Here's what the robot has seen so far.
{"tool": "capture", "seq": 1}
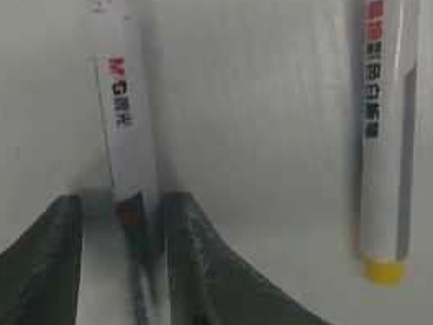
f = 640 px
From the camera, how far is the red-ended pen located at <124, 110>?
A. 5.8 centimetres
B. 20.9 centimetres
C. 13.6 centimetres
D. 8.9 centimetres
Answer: C.
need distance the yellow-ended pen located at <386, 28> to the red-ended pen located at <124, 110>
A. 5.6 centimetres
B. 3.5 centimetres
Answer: A.
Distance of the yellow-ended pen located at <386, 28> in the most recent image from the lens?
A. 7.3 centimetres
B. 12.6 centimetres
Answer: B.
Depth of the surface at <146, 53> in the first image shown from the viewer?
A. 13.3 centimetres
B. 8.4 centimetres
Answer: A.
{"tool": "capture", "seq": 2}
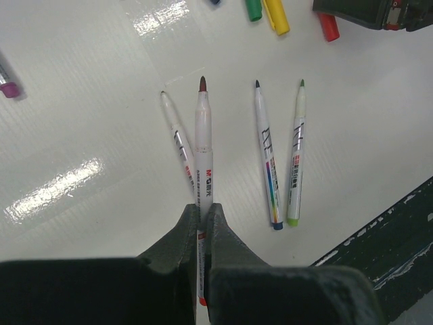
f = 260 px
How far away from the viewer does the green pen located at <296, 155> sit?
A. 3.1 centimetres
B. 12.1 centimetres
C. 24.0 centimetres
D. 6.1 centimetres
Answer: C.
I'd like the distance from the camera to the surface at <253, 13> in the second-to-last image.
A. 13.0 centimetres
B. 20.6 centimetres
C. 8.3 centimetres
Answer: A.
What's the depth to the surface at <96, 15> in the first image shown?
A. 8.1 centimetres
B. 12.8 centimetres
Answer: B.
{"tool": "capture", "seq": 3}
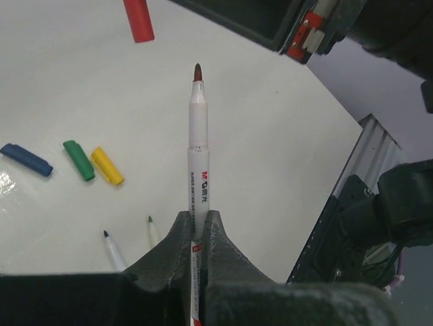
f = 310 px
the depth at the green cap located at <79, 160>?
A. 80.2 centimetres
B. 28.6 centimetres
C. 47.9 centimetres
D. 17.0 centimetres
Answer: B.
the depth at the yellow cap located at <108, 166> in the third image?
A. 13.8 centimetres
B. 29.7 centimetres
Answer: B.
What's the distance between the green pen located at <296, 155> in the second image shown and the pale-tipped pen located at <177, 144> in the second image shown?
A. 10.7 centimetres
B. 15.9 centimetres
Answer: A.
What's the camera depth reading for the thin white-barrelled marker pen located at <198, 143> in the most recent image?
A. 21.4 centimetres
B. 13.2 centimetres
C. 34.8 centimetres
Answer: B.
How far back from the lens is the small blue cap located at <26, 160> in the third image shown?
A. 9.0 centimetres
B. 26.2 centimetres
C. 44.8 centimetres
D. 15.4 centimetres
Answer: B.
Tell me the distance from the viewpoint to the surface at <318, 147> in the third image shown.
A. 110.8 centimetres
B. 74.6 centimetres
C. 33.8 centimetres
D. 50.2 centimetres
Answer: D.
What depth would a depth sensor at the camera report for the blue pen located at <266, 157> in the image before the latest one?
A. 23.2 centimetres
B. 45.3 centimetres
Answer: A.
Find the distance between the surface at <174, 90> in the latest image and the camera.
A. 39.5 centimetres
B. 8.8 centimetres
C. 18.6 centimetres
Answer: A.
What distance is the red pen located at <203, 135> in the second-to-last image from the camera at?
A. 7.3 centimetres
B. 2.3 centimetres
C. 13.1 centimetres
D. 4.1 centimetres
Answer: C.
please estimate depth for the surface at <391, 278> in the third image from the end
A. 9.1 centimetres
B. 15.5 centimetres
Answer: B.
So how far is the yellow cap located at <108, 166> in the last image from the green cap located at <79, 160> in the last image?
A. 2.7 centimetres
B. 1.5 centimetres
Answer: A.
